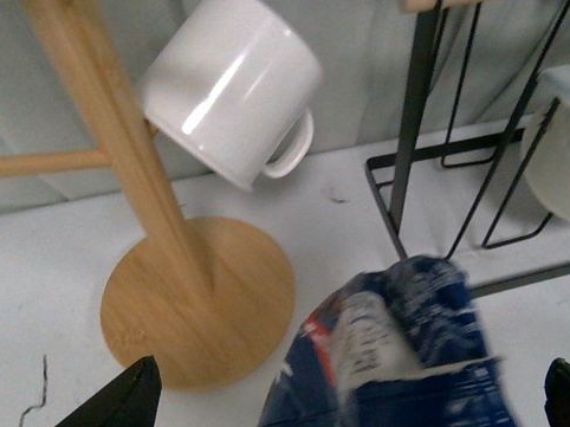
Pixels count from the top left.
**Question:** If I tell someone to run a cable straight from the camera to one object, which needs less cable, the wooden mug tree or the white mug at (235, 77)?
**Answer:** the white mug

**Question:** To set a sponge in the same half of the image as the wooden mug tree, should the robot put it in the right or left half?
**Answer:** left

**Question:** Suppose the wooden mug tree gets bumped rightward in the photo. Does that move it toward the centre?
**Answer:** yes

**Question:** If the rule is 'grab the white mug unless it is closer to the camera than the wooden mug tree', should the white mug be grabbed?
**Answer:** no

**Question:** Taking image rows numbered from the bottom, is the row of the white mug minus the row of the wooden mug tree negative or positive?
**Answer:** positive

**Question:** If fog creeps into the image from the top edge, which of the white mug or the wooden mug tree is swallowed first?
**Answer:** the white mug

